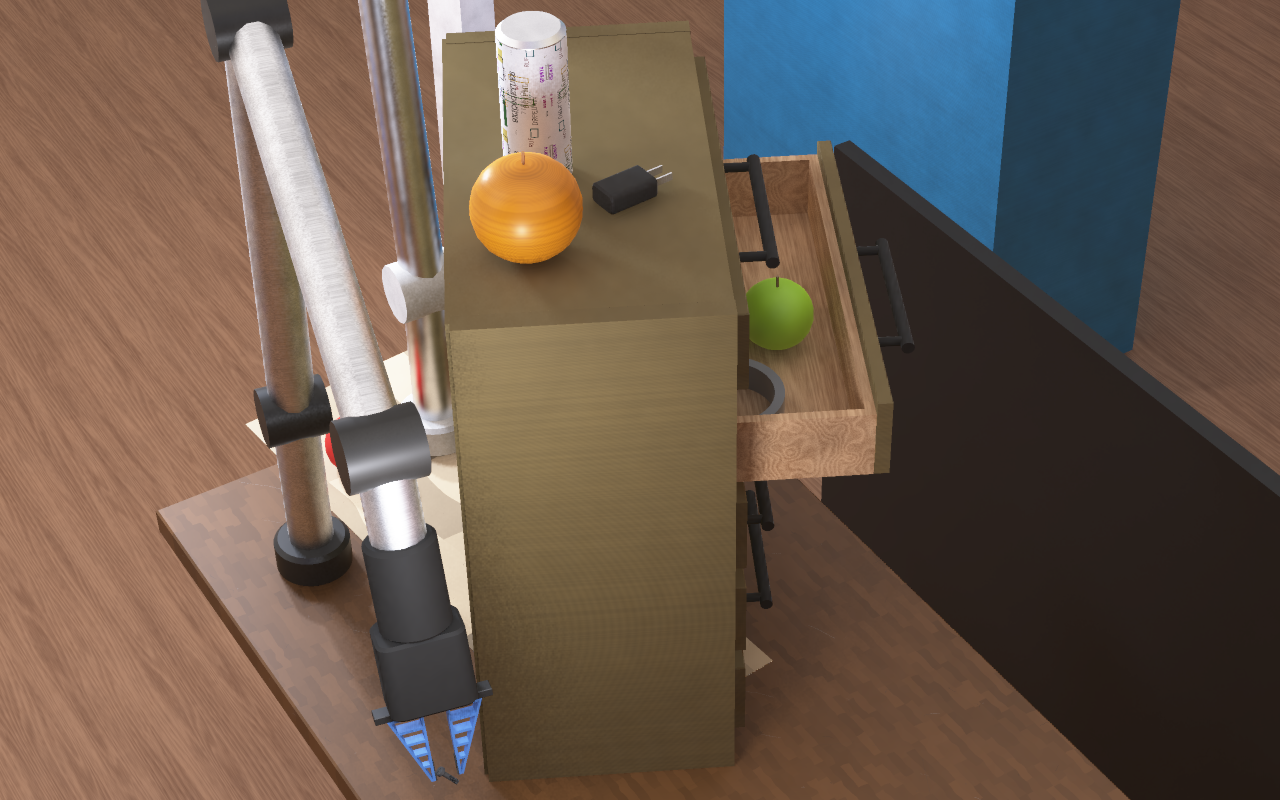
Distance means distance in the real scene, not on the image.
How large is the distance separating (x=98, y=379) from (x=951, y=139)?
1.292 m

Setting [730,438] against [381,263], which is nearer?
[730,438]

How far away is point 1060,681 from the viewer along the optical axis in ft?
8.290

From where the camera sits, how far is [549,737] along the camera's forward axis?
1.990 m

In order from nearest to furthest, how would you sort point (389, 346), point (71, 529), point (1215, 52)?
point (71, 529) < point (389, 346) < point (1215, 52)

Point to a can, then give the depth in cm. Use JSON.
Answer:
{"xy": [534, 85], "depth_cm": 178.8}

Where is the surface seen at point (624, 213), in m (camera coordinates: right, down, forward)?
(-0.012, -0.142, 1.830)

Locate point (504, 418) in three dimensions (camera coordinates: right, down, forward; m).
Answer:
(-0.100, 0.014, 1.773)

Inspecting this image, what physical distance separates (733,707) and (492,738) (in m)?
0.201

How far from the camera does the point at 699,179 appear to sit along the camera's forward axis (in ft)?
6.114

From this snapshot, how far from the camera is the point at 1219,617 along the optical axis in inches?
88.10

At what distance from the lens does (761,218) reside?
190.8 cm

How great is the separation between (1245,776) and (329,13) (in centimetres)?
258.0

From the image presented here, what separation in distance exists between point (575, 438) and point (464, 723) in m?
0.226

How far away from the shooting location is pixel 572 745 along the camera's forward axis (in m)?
1.998

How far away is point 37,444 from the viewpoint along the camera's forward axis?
3.421m

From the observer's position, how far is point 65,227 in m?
3.841

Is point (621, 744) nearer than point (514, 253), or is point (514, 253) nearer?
point (514, 253)
